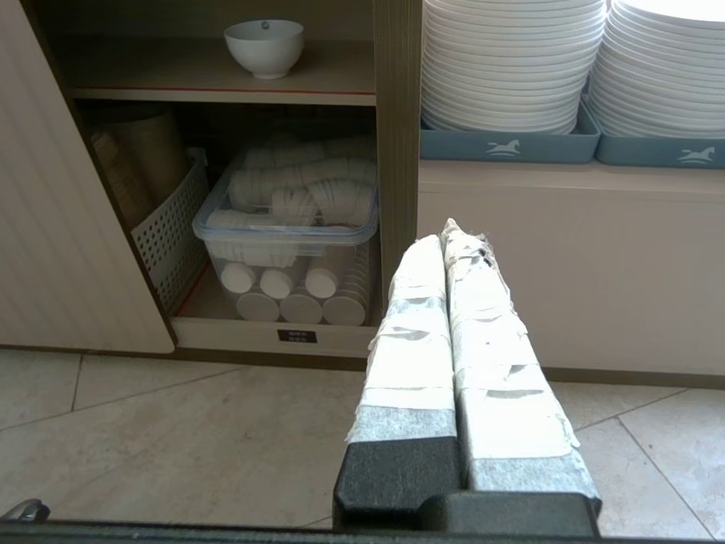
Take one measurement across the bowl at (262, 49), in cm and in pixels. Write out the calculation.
Actual size ≈ 10.4 cm
Edge pixels: (229, 49), (302, 49)
Size in pixels = 302 - 229 = 73 px
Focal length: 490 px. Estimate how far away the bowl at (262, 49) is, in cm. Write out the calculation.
Distance from the camera = focal length · actual size / size in pixels = 490 · 10.4 / 73 = 69.8 cm
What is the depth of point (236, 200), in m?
0.90
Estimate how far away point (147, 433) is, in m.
0.84
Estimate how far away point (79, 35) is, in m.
0.92
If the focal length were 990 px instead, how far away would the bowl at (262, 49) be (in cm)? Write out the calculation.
Distance from the camera = focal length · actual size / size in pixels = 990 · 10.4 / 73 = 141.0 cm
